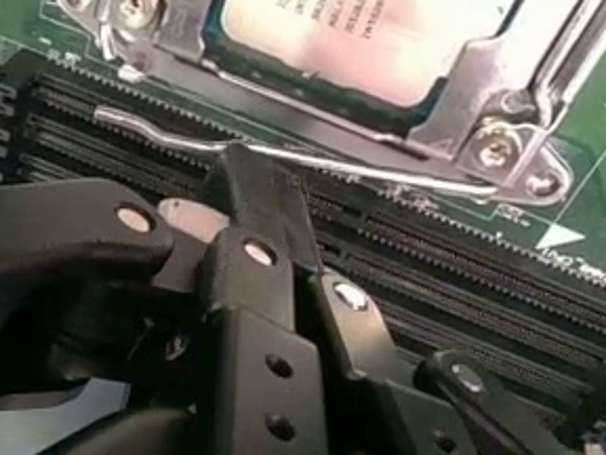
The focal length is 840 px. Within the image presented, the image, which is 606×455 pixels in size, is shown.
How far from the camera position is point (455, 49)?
145 millimetres

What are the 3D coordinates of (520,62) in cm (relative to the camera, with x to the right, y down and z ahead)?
(3.6, -2.8, 14.5)

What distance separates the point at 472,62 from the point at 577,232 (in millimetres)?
45

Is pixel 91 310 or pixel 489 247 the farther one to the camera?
pixel 489 247

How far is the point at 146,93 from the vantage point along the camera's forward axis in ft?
0.543

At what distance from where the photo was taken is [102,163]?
0.173 metres

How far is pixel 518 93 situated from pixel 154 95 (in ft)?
0.225

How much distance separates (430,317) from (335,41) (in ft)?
0.222

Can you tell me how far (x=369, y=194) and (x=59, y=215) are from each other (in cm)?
7.9

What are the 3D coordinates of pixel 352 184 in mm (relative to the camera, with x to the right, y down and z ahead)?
(10, -9, 171)

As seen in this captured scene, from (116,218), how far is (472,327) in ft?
0.313

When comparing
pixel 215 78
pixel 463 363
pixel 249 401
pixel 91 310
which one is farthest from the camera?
pixel 215 78

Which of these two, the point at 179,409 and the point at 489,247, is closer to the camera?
the point at 179,409

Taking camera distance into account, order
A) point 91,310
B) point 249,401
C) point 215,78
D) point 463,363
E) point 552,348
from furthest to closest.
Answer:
1. point 552,348
2. point 215,78
3. point 463,363
4. point 91,310
5. point 249,401

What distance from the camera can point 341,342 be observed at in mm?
118

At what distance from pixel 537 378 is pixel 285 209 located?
7.8cm

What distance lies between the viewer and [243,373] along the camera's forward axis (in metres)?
0.091

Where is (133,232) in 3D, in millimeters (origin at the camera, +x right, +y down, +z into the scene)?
(-24, 1, 114)

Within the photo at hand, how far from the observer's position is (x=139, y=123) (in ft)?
0.545

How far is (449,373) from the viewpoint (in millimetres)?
125

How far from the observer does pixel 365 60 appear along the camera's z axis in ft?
0.482

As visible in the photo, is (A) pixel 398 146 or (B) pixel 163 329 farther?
(A) pixel 398 146

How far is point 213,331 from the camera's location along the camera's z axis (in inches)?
3.97
